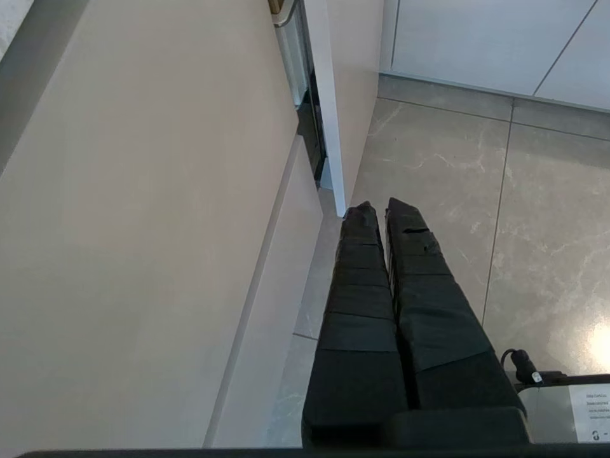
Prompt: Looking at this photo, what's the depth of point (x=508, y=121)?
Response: 94 centimeters

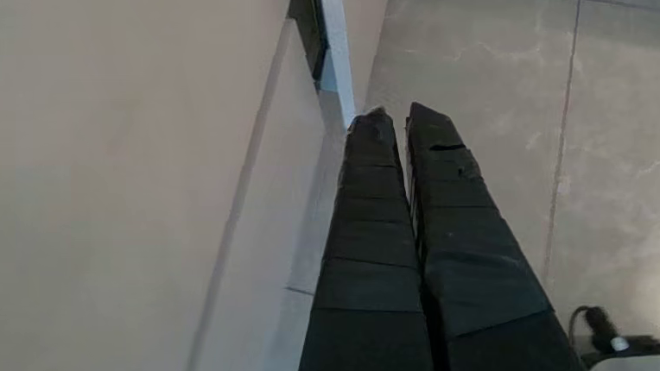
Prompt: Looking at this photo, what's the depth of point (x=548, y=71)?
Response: 93 centimeters

